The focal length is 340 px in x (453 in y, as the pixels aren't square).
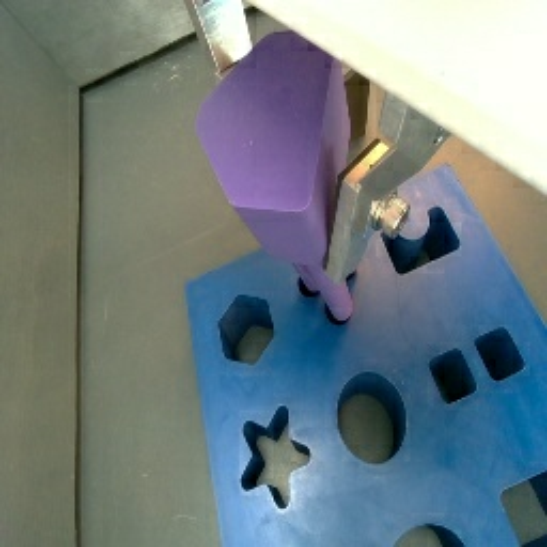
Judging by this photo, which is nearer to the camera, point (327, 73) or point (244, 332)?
point (327, 73)

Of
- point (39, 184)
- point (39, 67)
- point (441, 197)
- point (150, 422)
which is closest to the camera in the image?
point (441, 197)

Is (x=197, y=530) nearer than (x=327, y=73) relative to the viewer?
No

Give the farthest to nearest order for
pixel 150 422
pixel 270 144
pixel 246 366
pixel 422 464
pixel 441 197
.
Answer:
1. pixel 150 422
2. pixel 441 197
3. pixel 246 366
4. pixel 422 464
5. pixel 270 144

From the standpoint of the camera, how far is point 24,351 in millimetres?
288

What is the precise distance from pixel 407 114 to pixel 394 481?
6.68 inches

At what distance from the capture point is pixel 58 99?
431 millimetres

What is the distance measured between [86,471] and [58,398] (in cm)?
5.3

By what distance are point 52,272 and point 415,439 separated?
1.120ft

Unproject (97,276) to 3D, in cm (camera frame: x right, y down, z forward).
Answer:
(-18.0, 0.1, 35.3)

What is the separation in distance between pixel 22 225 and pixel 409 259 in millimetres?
367

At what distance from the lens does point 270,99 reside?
13.0 cm

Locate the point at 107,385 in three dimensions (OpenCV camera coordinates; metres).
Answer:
(-0.147, 0.076, 0.307)

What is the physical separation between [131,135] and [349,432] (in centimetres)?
36.6

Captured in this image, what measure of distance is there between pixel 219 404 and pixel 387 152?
0.176m

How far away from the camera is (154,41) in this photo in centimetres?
46.0

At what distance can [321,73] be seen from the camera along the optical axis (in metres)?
0.126

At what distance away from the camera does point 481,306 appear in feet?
0.743

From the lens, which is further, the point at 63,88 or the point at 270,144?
the point at 63,88

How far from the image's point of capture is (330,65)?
0.126 m

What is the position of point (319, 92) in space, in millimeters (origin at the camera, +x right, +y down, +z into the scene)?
(20, -51, 124)

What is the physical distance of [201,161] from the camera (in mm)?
387

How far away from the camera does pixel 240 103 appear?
5.26 inches
